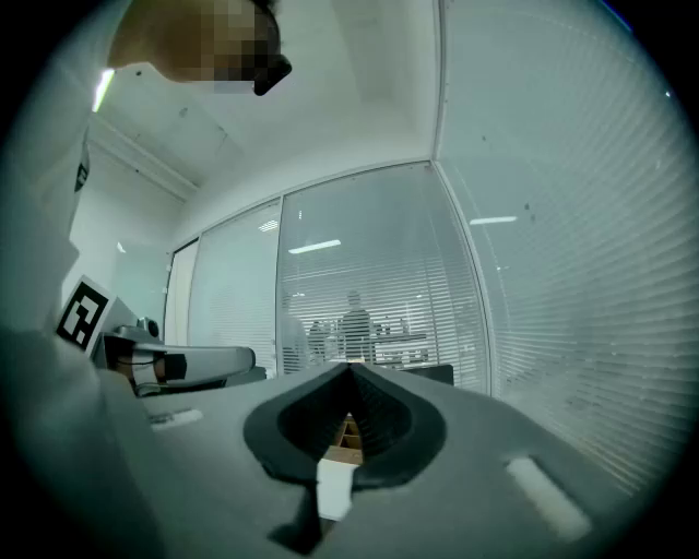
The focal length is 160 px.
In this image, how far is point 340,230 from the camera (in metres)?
1.060

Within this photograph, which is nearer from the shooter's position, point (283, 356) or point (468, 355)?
point (468, 355)

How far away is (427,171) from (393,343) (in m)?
1.188

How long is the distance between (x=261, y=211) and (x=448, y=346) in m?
1.721

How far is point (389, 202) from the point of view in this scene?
1.026 m

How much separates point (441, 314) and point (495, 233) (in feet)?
1.566

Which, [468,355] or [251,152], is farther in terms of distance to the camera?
[251,152]

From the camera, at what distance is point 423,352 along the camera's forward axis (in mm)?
761

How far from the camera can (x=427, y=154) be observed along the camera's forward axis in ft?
3.426

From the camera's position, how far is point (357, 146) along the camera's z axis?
124.2 centimetres

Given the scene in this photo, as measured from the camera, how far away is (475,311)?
2.427 ft

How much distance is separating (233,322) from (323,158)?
1.585 m

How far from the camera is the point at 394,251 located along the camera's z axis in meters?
0.933

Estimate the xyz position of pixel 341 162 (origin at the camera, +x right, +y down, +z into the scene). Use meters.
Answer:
(-0.069, -0.973, 1.228)

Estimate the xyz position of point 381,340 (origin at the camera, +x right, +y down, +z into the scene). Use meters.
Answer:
(0.170, 0.333, 0.828)

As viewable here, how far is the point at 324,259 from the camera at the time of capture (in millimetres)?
1033

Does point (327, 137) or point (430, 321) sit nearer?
point (430, 321)
